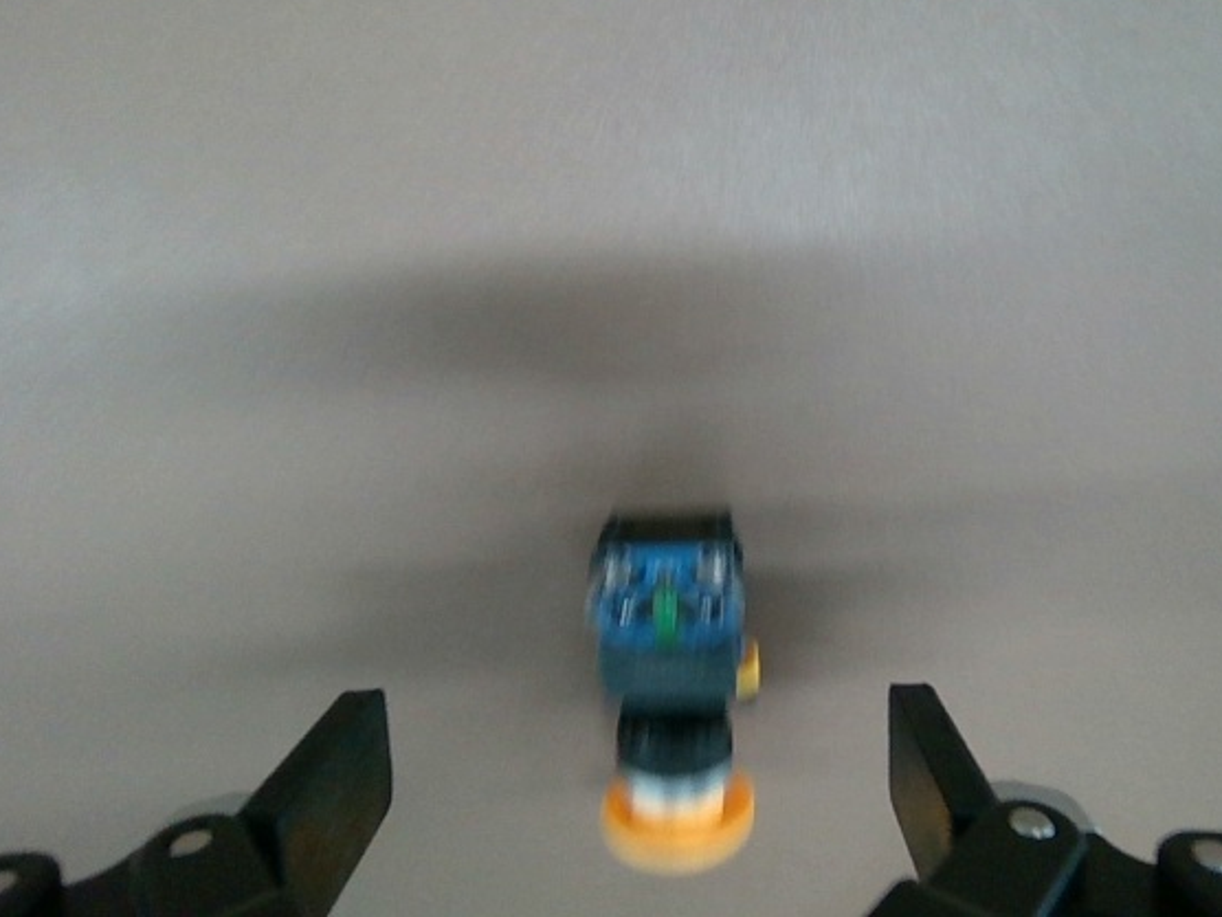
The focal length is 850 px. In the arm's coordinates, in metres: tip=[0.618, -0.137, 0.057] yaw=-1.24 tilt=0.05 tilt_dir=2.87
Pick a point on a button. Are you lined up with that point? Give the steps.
Button: at (671, 689)
Spot straight below the gripper: (651, 627)
Gap right in the picture ≈ 0.005 m
Gap up in the picture ≈ -0.016 m
Picture right, in the arm's axes = (cos(yaw), sin(yaw)) = (cos(-1.24), sin(-1.24)) = (0.325, -0.946)
Picture up, in the arm's axes = (-sin(yaw), cos(yaw)) = (0.946, 0.325)
Move = gap right · picture right + gap up · picture up = 0.005 · (0.325, -0.946) + (-0.016) · (0.946, 0.325) = (-0.014, -0.010) m
New position = tip + move = (0.618, -0.137) + (-0.014, -0.010) = (0.604, -0.147) m
Length of the move = √((-0.014)² + (-0.010)²) = 0.017 m
Lined up (within 0.02 m)? 0.017 < 0.02, so yes
